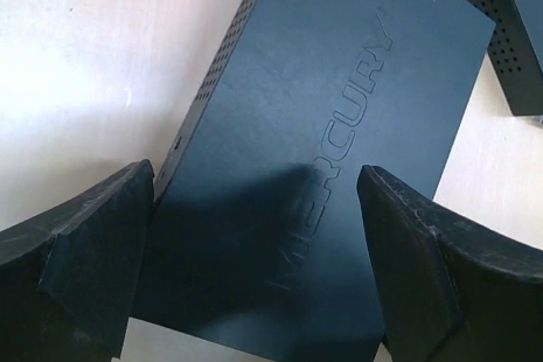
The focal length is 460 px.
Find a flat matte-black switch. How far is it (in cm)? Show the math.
Pixel: (332, 70)
Endpoints: (198, 92), (440, 178)
Apparent size = sqrt((440 - 198)**2 + (178 - 92)**2) = 257 px
Physical size ~ 10.1 cm
Depth = focal length * physical size / apparent size = 460 * 10.1 / 257 = 18.1 cm
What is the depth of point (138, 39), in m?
0.163
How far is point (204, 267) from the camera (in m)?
0.145
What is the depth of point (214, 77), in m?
0.155
